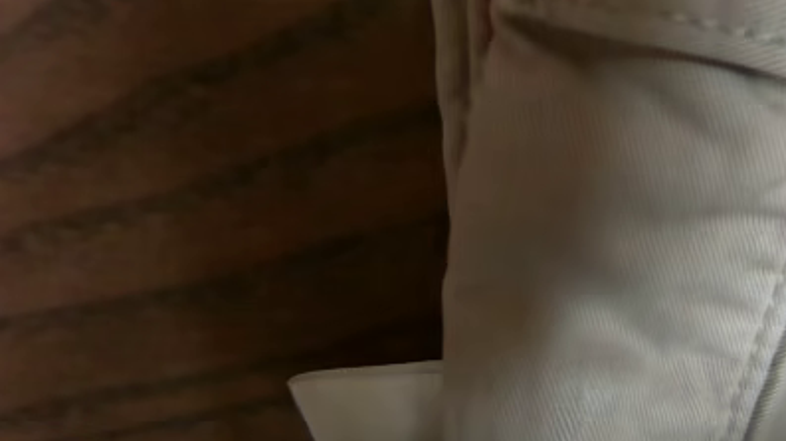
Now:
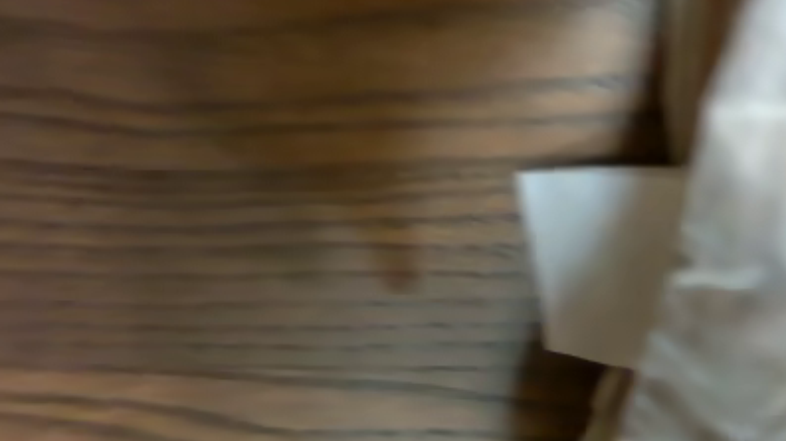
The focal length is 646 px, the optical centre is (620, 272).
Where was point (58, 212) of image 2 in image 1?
out of view
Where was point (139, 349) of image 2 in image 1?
out of view
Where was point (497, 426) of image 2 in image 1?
out of view
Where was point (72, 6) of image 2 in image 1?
out of view
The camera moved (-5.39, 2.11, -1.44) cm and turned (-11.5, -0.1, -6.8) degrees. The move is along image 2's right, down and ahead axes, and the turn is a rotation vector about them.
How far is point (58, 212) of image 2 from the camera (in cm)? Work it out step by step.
In image 1: out of view, so can't triangulate
Depth by eye ≈ 10.2 cm
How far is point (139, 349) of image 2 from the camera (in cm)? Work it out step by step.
In image 1: out of view, so can't triangulate
Depth by eye ≈ 11.6 cm
